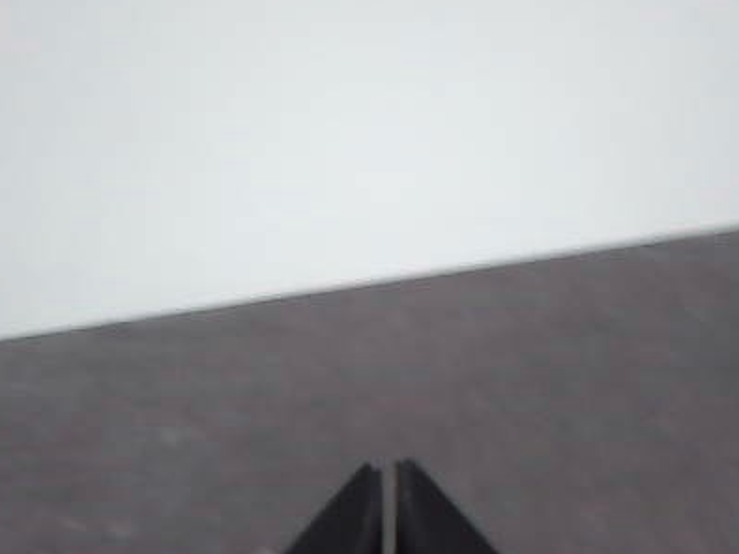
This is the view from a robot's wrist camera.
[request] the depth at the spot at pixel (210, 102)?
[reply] 677 millimetres
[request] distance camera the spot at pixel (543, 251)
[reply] 753 millimetres
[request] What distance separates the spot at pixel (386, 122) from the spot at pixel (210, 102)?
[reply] 141 millimetres
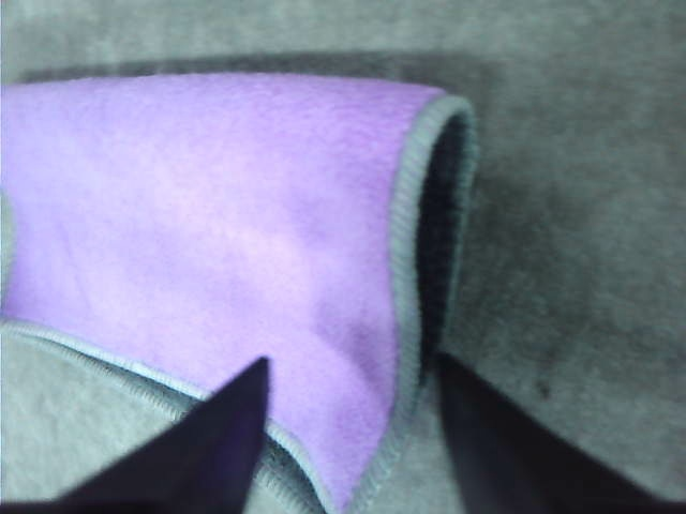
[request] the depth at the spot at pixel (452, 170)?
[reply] 116 millimetres
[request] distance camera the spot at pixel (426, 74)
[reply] 121 millimetres
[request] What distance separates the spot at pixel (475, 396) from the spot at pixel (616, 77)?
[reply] 71 millimetres
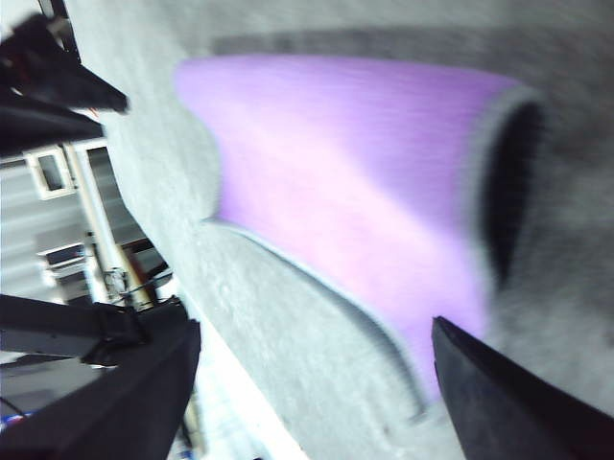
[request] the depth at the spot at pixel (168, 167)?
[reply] 490 millimetres
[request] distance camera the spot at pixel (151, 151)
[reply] 542 millimetres
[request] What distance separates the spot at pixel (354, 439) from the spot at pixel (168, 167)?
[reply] 351 millimetres
